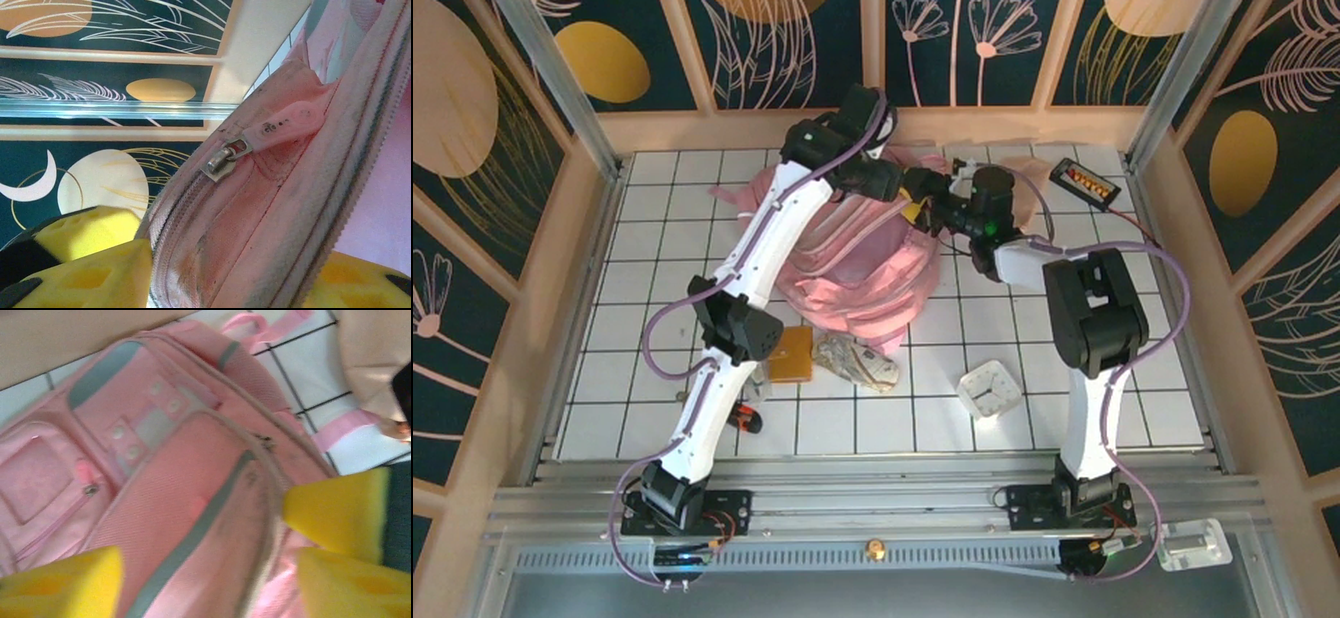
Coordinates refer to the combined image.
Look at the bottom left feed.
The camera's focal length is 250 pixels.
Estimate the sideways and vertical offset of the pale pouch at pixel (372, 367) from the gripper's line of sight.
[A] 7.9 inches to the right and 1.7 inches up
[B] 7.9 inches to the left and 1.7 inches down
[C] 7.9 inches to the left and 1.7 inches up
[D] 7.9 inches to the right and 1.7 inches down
A
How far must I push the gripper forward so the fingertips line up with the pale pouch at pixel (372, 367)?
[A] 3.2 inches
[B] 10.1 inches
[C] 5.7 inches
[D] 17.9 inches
B
